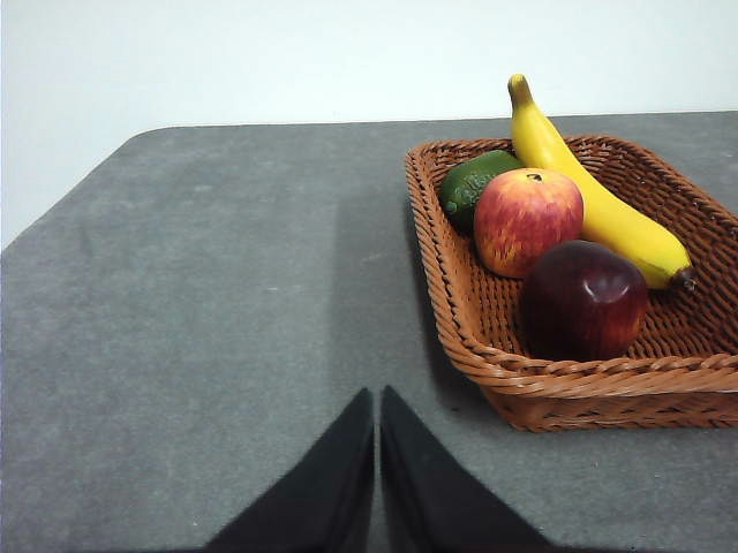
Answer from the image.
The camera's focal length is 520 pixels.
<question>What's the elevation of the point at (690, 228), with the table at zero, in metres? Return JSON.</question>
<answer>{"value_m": 0.046}</answer>
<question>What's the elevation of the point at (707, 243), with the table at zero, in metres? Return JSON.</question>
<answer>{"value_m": 0.046}</answer>
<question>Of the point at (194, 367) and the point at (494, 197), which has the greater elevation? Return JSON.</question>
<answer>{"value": "point at (494, 197)"}</answer>
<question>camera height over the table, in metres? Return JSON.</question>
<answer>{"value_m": 0.208}</answer>
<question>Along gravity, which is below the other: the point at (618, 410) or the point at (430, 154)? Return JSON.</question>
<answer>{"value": "point at (618, 410)"}</answer>
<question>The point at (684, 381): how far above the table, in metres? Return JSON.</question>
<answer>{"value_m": 0.059}</answer>
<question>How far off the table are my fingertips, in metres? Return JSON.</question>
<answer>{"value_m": 0.116}</answer>
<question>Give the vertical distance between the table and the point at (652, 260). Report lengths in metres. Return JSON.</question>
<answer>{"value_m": 0.043}</answer>
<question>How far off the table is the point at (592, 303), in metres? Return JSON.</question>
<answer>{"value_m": 0.057}</answer>
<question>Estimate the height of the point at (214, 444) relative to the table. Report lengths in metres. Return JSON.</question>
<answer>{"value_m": 0.000}</answer>
